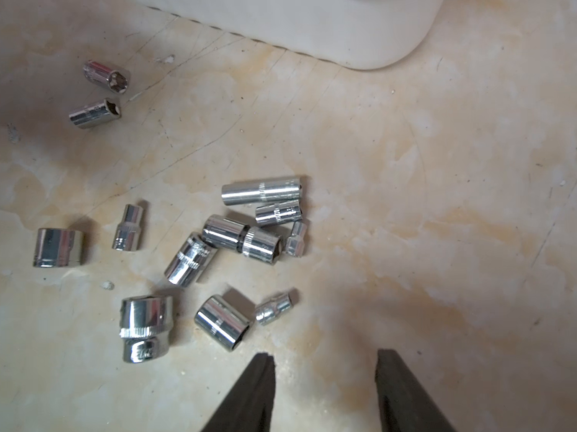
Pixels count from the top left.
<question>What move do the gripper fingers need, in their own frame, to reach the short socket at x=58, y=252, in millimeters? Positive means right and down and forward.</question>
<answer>-153, -9, +62</answer>
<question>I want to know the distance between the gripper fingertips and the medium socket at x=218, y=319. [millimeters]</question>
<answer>72</answer>
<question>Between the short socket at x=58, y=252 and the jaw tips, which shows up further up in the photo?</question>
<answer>the short socket at x=58, y=252</answer>
